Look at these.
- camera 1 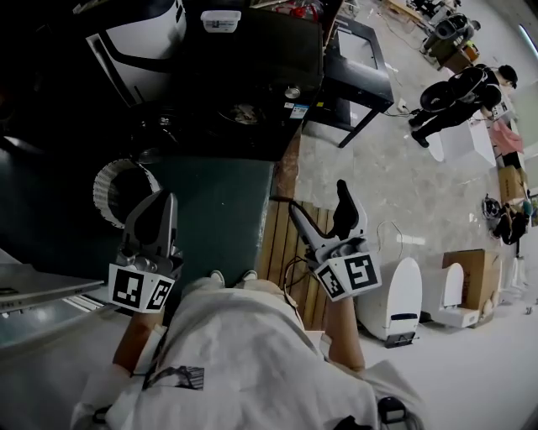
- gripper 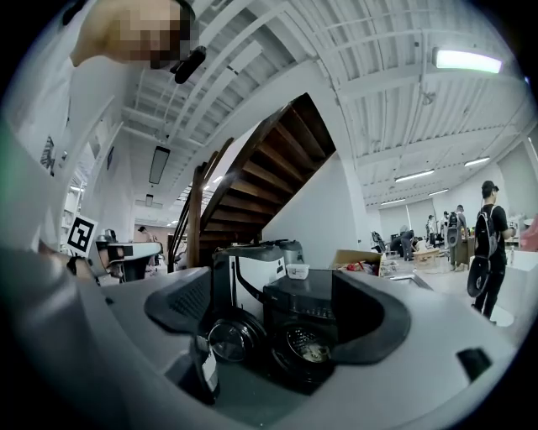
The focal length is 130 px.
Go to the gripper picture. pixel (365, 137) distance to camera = 1.57 meters
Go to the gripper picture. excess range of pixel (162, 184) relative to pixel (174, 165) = 0.61 meters
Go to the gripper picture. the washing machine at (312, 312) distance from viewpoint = 0.51 meters
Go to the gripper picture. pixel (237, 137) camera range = 1.38 meters
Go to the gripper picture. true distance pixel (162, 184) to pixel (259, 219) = 2.77 meters
